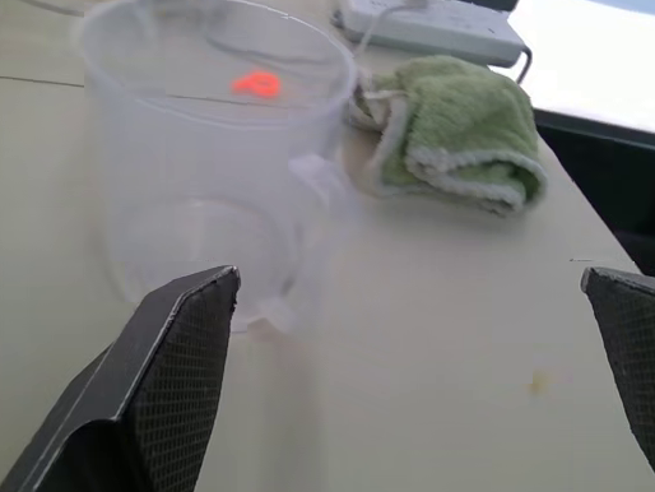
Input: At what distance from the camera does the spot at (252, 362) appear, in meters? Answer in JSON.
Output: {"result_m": 0.203}
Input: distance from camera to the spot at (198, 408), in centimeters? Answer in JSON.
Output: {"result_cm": 7.5}
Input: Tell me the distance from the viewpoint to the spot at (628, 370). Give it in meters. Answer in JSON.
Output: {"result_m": 0.084}
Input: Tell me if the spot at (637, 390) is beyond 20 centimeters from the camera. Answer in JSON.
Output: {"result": false}
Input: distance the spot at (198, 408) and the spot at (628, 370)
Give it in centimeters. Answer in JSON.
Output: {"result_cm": 7.0}
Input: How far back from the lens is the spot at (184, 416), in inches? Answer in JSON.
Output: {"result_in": 2.7}
